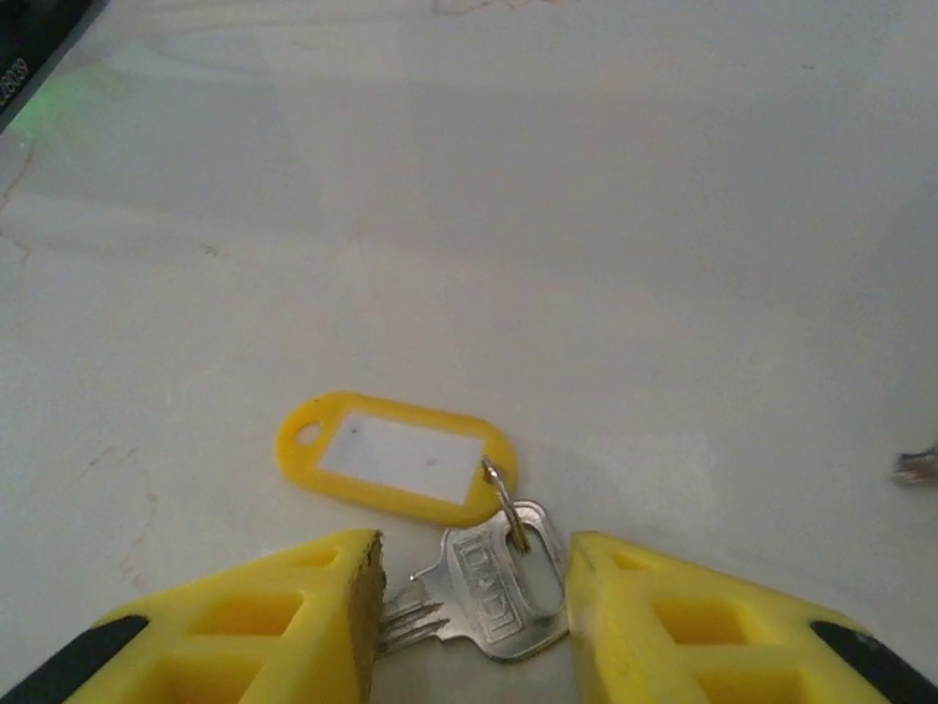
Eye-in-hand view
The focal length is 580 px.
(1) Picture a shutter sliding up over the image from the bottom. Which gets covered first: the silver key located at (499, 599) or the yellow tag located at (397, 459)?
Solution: the silver key
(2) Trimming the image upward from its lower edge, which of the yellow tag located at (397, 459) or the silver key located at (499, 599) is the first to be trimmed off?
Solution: the silver key
